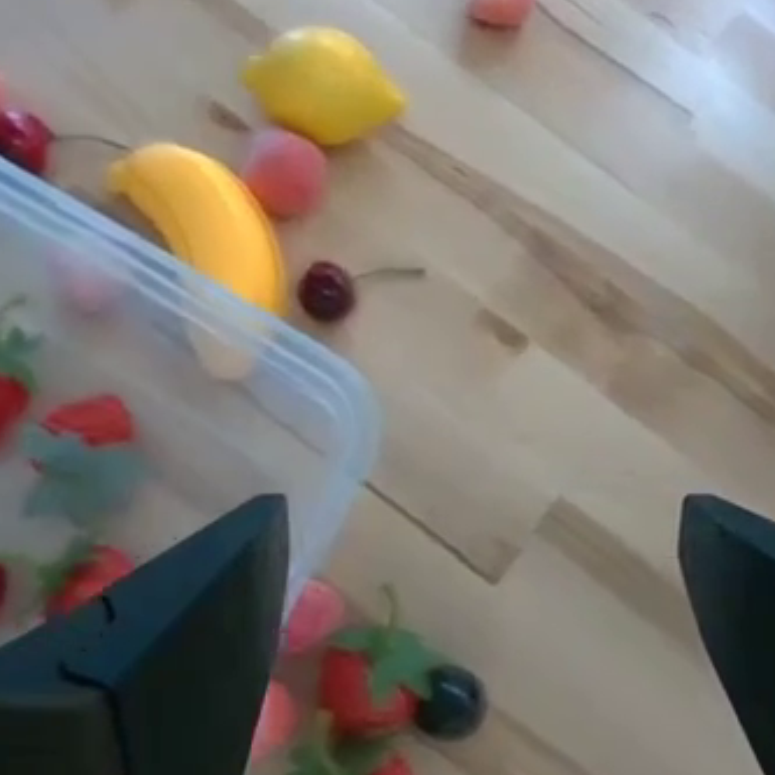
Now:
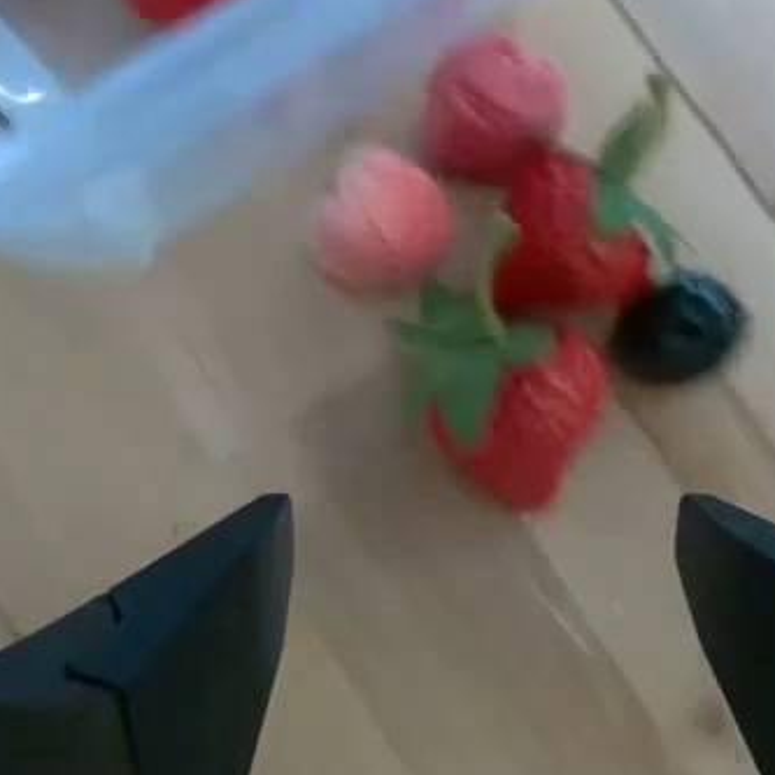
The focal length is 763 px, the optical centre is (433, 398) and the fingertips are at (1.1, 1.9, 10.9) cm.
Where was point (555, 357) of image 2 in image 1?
out of view
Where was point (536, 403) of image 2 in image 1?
out of view
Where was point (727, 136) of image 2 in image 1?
[444, 537]
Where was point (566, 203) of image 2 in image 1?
[355, 687]
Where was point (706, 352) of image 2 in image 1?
[468, 720]
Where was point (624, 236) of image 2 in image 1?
[394, 693]
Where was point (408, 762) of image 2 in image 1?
out of view
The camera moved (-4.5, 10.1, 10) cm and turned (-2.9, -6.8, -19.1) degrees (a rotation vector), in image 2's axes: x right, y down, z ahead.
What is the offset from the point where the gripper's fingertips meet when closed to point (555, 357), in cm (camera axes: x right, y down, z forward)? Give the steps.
Same point in image 1: out of view, so can't triangulate
Estimated depth ≈ 12.6 cm
Right of the camera = (x - centre x) × depth / focal length = (555 - 433) × 12.6 / 763 = 2.0 cm
Down from the camera = (y - centre y) × depth / focal length = (357 - 398) × 12.6 / 763 = -0.7 cm
From the fingertips = (right, down, depth) - fingertips = (2.0, -0.7, 12.6) - (1.1, 1.9, 10.9) = (0.9, -2.6, 1.7) cm
Between the fingers? no
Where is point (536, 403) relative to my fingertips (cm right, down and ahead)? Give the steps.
Same point in image 1: out of view, so can't triangulate
Estimated depth ≈ 12.4 cm
Right of the camera = (x - centre x) × depth / focal length = (536 - 433) × 12.4 / 763 = 1.7 cm
Down from the camera = (y - centre y) × depth / focal length = (403 - 398) × 12.4 / 763 = 0.1 cm
From the fingertips = (right, down, depth) - fingertips = (1.7, 0.1, 12.4) - (1.1, 1.9, 10.9) = (0.6, -1.8, 1.5) cm
Between the fingers? no
